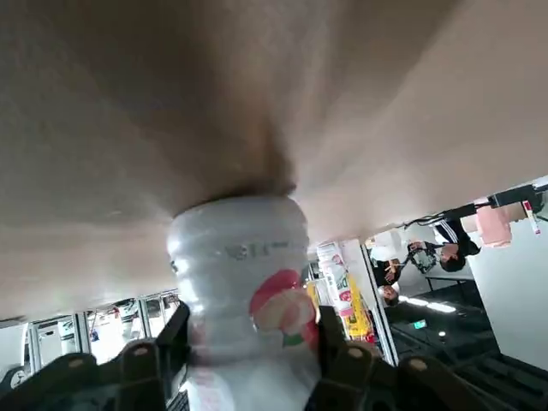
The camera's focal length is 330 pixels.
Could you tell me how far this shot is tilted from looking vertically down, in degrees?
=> 79
